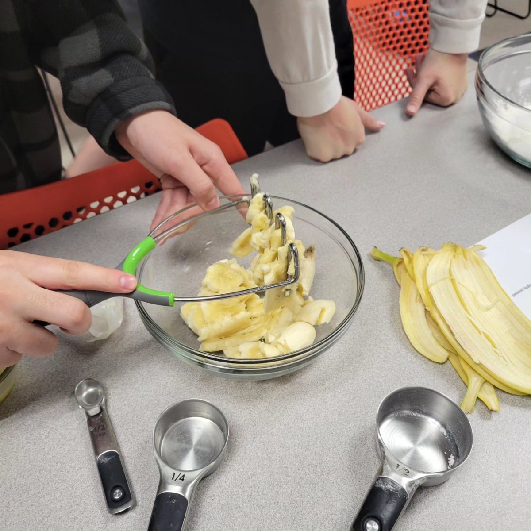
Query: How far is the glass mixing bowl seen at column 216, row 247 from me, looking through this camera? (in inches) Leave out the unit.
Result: 29.2
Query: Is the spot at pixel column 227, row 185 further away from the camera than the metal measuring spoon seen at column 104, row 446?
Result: yep
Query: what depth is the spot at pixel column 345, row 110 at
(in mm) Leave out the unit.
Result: 861
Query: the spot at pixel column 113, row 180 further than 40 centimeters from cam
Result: yep
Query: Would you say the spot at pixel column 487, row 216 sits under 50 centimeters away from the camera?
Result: nope
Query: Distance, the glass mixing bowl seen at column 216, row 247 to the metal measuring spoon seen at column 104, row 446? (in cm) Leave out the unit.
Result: 24.3
